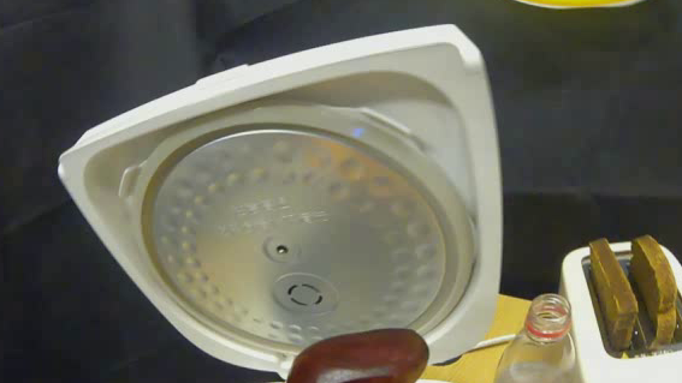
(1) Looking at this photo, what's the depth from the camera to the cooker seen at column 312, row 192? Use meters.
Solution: The depth is 0.188 meters.
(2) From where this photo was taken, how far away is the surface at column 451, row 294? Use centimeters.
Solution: Around 20.9 centimeters.
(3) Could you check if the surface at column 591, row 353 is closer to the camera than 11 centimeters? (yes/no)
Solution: No
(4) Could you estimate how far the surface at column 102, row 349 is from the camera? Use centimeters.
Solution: Somewhere near 86.4 centimeters.
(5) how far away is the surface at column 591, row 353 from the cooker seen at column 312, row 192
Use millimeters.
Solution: My estimate is 232 millimeters.
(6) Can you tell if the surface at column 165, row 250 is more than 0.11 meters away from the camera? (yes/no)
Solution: Yes
